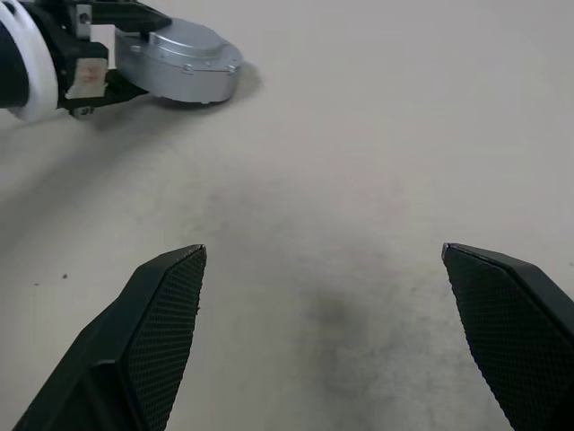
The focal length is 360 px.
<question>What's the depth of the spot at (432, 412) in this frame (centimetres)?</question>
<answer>12.8</answer>
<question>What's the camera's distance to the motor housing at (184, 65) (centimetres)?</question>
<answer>22.2</answer>
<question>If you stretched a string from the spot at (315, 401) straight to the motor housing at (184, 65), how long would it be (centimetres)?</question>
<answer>20.1</answer>
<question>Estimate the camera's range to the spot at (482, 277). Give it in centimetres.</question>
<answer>8.2</answer>
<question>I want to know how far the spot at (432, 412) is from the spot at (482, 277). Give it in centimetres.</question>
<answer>7.4</answer>
